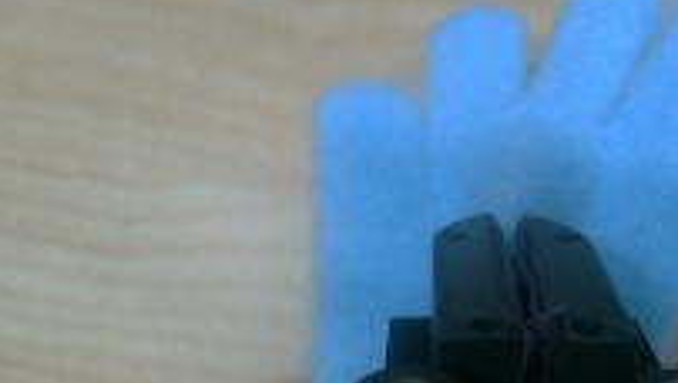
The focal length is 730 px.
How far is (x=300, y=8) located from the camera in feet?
0.675

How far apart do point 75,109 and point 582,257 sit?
15.5cm

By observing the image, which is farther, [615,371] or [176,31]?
[176,31]

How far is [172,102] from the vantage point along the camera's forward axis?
0.650 ft

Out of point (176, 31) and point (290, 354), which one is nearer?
point (290, 354)

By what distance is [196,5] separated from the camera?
0.217 m

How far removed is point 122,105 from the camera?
202mm

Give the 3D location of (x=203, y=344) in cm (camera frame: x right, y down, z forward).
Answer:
(-2.8, 3.3, 15.7)

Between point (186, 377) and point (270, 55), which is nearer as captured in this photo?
point (186, 377)

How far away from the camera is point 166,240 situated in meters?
0.174

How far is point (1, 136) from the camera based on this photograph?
0.682 ft

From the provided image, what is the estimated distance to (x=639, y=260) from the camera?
11.5 cm

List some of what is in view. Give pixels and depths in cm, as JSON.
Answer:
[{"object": "blue glove", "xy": [662, 99], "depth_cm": 13.9}]

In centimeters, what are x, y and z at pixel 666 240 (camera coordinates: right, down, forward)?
(5.5, 0.8, 11.7)

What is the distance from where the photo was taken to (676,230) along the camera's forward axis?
0.118 m

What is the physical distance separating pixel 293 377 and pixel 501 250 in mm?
65
